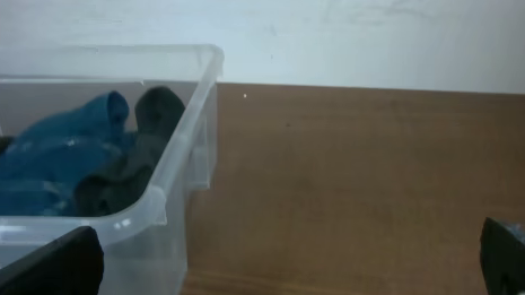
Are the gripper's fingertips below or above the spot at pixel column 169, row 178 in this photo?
below
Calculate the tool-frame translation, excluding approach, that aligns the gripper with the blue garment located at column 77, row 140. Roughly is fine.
left by 199 millimeters; down by 105 millimeters
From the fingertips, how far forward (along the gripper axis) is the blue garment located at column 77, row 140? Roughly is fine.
244 millimeters
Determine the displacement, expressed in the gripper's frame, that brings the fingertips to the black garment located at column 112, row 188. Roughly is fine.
left by 117 millimeters; down by 86 millimeters; forward by 141 millimeters
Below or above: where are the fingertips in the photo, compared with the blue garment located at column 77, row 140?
below
